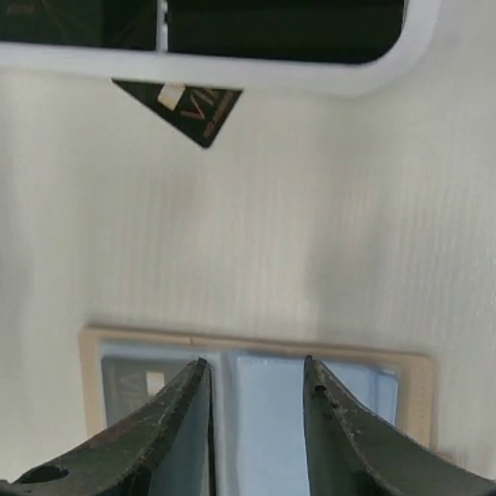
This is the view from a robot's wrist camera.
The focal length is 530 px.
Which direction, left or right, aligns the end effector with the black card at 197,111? Left.
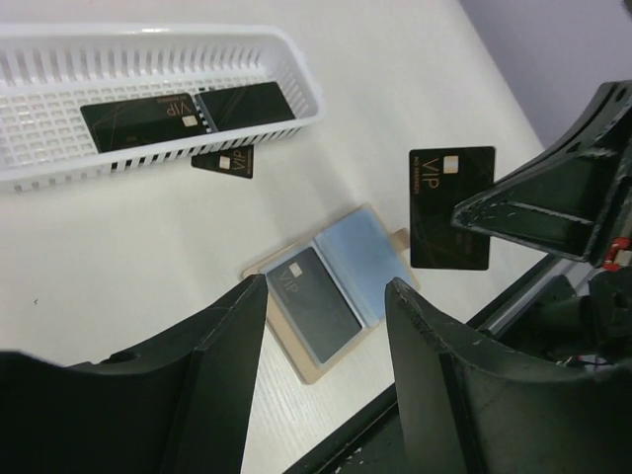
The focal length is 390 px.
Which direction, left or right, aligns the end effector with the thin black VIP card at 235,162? Left.
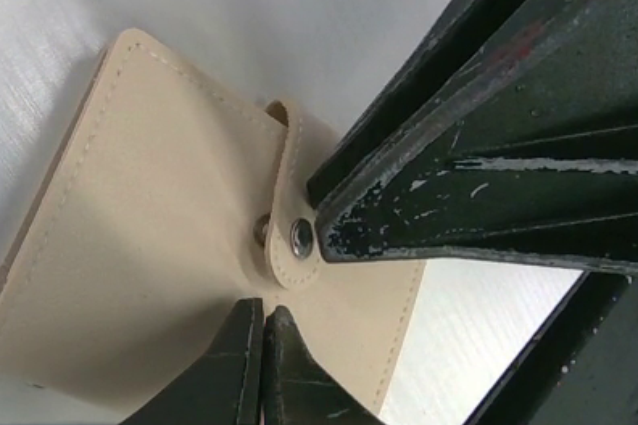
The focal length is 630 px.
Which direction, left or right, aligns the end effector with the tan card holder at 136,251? Left.
